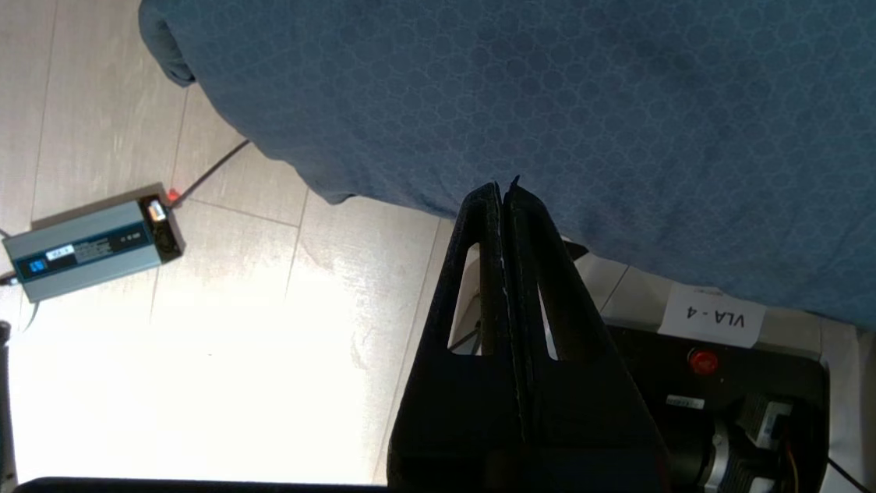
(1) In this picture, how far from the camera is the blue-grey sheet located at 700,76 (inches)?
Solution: 6.6 in
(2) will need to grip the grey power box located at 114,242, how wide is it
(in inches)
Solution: 3.9 in
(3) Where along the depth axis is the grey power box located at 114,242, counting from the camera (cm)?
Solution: 71.7 cm
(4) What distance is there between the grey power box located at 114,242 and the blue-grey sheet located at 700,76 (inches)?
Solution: 31.2 in
